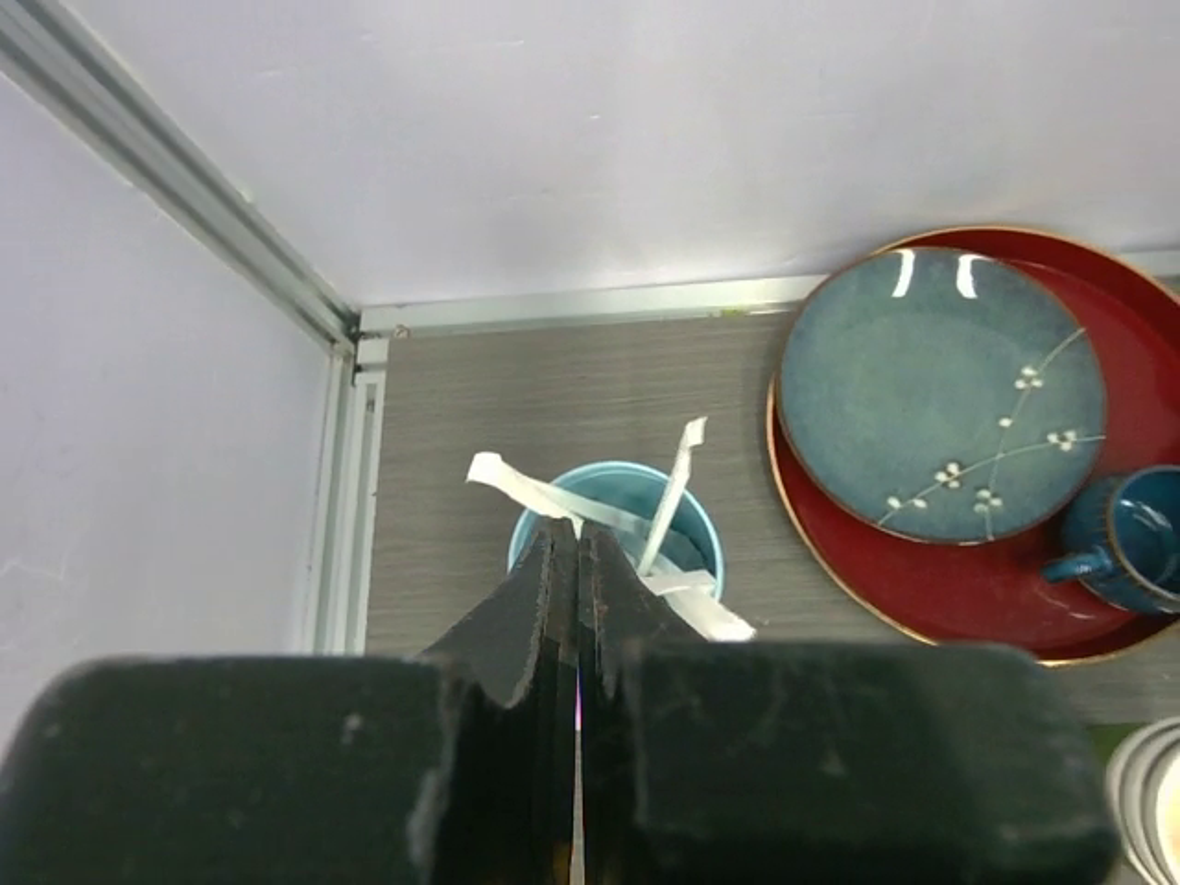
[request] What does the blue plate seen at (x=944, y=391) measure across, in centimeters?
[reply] 20.6 centimeters
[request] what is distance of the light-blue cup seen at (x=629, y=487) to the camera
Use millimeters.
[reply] 374 millimeters
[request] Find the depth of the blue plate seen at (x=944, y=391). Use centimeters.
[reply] 49.3 centimeters
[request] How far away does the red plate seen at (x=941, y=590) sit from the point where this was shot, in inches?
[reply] 18.2 inches
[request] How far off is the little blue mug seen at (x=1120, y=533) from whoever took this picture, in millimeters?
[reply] 439 millimeters
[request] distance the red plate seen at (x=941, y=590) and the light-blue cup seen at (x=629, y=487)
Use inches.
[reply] 9.2 inches
